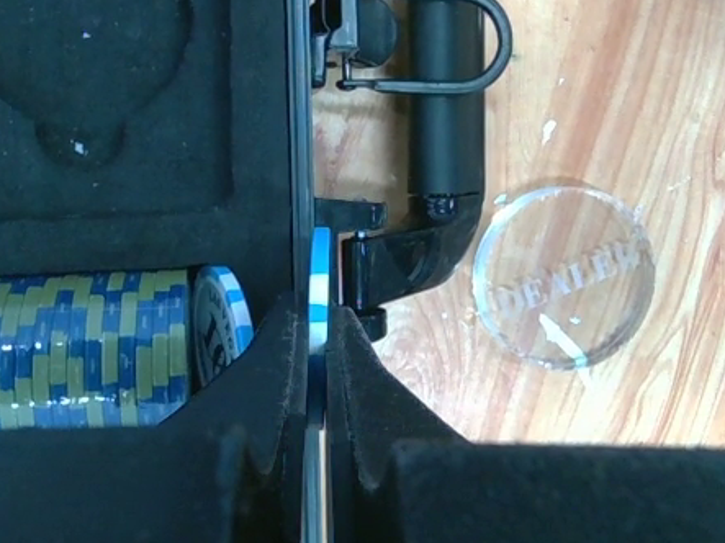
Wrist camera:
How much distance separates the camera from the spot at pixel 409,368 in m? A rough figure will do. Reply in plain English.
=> The distance between the camera and the spot at pixel 409,368 comes out to 0.23 metres.
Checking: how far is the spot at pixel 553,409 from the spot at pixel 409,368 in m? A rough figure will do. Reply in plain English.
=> The distance from the spot at pixel 553,409 to the spot at pixel 409,368 is 0.05 metres.
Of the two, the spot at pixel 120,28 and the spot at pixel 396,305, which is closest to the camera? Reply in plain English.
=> Comparing how far the spot at pixel 120,28 and the spot at pixel 396,305 are from the camera, the nearer is the spot at pixel 120,28.
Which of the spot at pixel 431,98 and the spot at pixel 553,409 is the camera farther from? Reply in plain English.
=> Of the spot at pixel 431,98 and the spot at pixel 553,409, the one sitting further away is the spot at pixel 553,409.
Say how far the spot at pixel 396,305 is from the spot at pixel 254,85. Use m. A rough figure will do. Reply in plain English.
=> The estimated distance from the spot at pixel 254,85 to the spot at pixel 396,305 is 0.09 metres.
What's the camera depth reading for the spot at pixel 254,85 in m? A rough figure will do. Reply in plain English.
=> In camera coordinates, the spot at pixel 254,85 has a depth of 0.15 metres.
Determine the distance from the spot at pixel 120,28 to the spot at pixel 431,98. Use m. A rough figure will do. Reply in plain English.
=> As the crow flies, the spot at pixel 120,28 to the spot at pixel 431,98 is 0.08 metres.
